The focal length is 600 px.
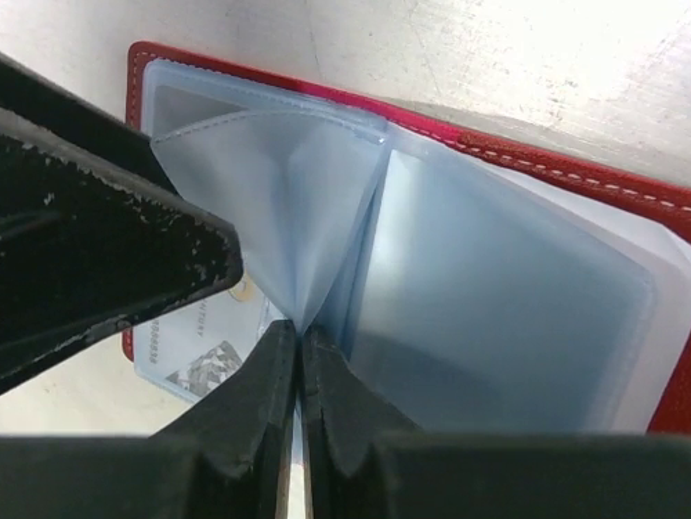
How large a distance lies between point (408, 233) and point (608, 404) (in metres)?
0.051

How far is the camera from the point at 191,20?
0.154 metres

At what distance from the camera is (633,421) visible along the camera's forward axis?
116 millimetres

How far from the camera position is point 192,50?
156 mm

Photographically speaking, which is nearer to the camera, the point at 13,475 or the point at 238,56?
the point at 13,475

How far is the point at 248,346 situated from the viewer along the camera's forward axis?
16.1cm

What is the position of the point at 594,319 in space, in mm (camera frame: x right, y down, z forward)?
(46, 11, 113)

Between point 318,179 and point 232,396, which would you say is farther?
point 318,179

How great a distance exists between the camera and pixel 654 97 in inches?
4.10

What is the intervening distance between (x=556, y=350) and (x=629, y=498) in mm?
90

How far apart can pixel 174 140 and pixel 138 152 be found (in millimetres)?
15

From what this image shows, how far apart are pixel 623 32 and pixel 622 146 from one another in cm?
1.9

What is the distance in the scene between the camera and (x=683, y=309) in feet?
0.349

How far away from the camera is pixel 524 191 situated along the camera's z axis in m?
0.115

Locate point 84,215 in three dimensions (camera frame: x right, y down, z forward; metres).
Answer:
(-0.043, -0.007, 0.097)

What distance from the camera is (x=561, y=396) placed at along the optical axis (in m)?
0.120

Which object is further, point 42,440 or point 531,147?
point 531,147
